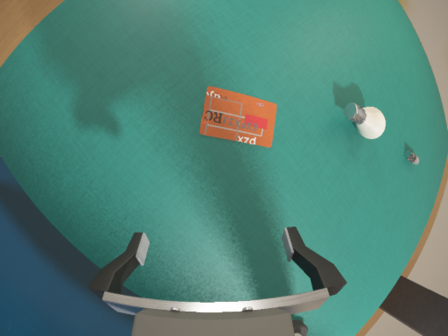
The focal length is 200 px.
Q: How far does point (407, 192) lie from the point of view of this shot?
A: Its depth is about 0.364 m.
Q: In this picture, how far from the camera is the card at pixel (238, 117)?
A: It's roughly 0.218 m from the lens.
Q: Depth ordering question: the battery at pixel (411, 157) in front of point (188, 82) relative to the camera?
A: no
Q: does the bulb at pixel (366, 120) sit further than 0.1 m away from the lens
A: yes
